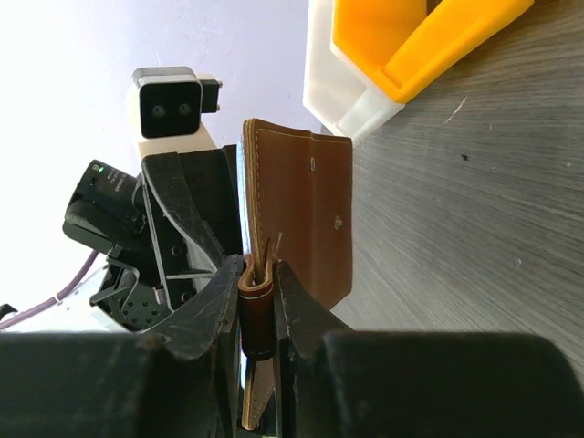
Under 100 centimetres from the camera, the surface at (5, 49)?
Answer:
yes
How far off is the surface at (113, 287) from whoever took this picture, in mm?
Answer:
353 millimetres
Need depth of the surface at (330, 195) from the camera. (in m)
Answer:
0.191 metres
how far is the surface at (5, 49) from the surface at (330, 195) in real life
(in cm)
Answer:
74.1 centimetres
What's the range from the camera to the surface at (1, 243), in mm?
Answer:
738 millimetres
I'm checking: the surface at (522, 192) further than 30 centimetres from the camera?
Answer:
no
